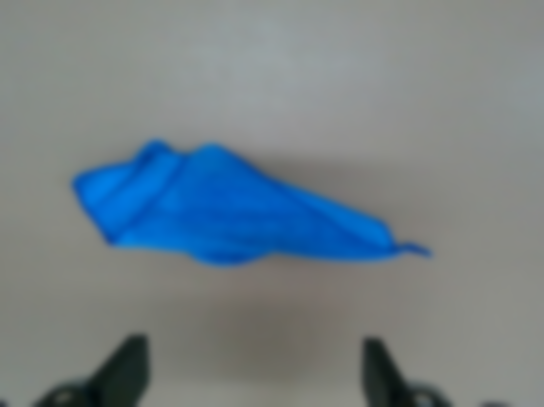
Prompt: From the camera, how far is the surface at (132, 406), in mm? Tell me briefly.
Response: Roughly 131mm from the viewpoint.

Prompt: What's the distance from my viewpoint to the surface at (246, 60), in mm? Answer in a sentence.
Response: It's about 398mm away.

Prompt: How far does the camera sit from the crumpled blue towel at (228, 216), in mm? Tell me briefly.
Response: About 432mm.

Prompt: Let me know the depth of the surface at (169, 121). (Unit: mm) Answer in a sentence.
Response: I'd say 414mm.

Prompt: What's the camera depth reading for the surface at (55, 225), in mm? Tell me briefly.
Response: Approximately 440mm.

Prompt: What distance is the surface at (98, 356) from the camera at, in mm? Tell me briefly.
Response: Around 480mm.

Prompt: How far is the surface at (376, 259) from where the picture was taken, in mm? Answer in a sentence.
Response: I'd say 442mm.

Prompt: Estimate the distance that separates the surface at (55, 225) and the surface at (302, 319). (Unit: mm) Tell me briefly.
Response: Approximately 325mm.

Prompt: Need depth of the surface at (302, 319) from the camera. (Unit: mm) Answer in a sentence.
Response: The depth is 468mm.

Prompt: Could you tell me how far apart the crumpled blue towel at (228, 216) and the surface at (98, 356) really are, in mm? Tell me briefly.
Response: Straight line: 264mm.

